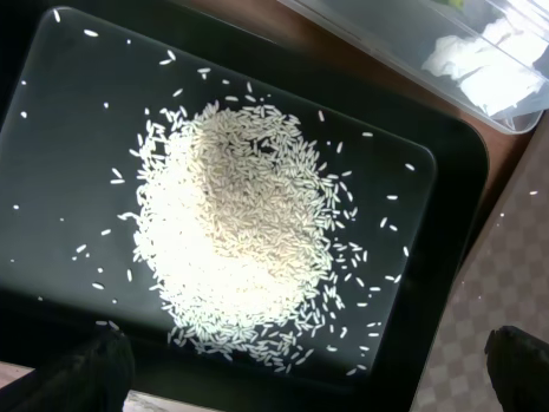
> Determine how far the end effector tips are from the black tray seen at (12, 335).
I'd put it at 18.7 cm.
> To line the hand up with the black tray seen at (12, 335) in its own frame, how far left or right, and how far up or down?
It's 15.3 cm to the left and 7.2 cm down in the gripper's frame.
